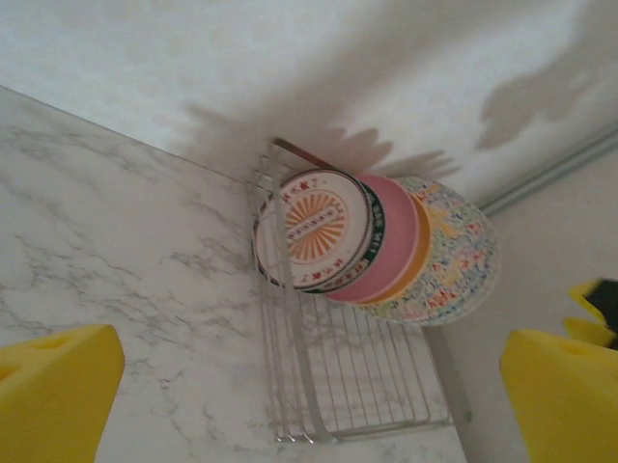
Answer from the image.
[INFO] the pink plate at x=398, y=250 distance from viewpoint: 497 mm
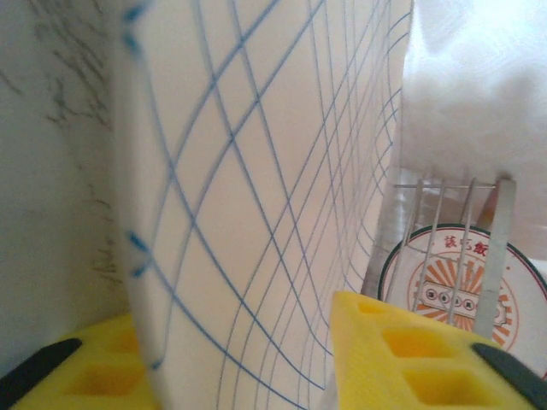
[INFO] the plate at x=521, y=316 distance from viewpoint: 335 mm
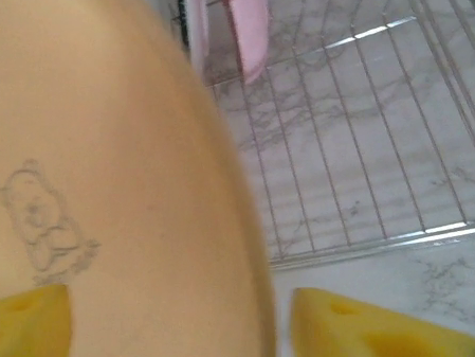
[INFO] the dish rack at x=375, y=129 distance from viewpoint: 402 mm
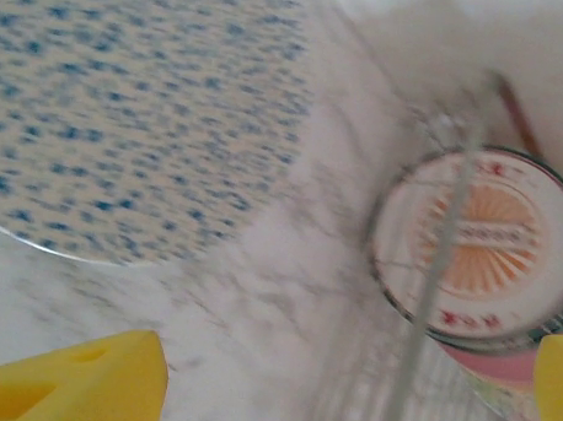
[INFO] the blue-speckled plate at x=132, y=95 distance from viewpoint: 261 mm
